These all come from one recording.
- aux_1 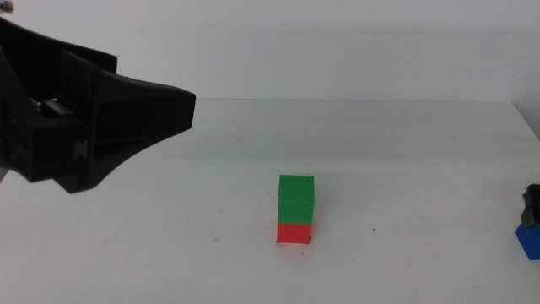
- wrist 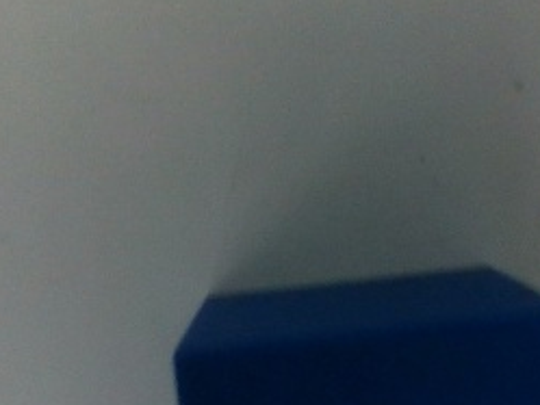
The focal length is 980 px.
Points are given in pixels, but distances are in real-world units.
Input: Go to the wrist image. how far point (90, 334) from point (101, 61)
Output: It's about 45 mm.
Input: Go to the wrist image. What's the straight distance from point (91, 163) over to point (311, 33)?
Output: Best guess: 42 mm.
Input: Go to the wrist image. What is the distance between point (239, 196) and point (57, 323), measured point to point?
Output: Approximately 37 mm.
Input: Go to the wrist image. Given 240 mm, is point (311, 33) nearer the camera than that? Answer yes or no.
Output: Yes.
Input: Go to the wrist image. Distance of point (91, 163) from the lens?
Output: 163 mm from the camera.
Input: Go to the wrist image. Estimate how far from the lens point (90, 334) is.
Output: Roughly 165 mm.
